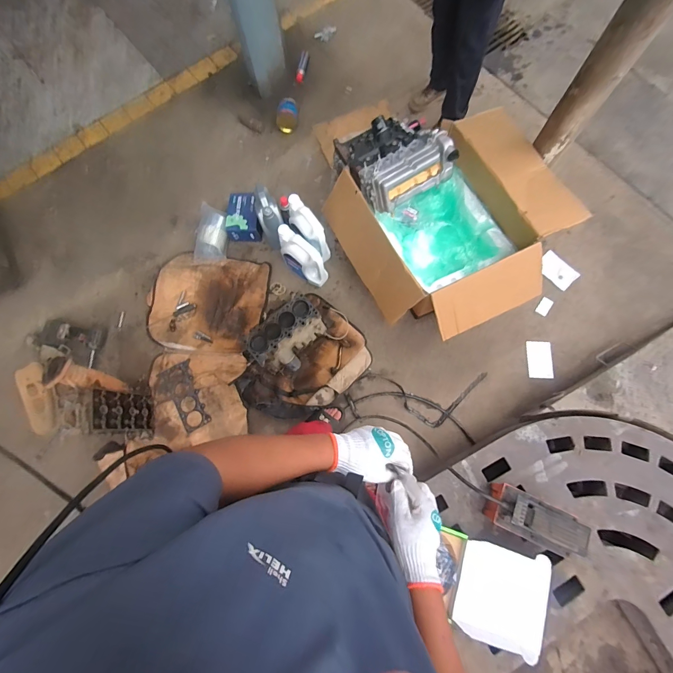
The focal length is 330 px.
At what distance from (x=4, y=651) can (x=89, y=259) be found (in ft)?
6.270

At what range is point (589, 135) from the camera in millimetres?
1828

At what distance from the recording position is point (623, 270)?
159.7 centimetres

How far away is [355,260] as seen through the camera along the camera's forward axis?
1.517m

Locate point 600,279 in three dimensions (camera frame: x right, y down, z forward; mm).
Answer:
(1280, -276, 1589)

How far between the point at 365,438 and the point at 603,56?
1.438 m

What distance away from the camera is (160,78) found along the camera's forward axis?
6.253 ft

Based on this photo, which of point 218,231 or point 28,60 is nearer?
point 218,231

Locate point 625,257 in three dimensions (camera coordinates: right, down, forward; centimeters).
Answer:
(142.6, -38.8, 161.8)

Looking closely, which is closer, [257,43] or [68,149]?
[257,43]

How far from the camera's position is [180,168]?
167.4 centimetres

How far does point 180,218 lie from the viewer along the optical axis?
1.676 meters

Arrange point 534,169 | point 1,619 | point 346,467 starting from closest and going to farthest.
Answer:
point 1,619, point 346,467, point 534,169

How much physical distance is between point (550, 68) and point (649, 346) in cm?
169.0

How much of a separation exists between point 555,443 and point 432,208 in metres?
1.171

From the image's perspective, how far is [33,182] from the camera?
1.714 metres

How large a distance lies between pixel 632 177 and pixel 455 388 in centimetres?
159.0

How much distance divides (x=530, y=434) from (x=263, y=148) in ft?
6.150

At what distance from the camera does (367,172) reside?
4.651 feet

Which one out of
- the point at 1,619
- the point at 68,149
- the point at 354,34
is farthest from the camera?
the point at 354,34

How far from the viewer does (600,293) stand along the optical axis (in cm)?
156.3

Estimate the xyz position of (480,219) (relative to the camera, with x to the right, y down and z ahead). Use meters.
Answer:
(0.657, -0.536, 1.497)

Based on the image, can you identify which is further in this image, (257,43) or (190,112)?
(190,112)
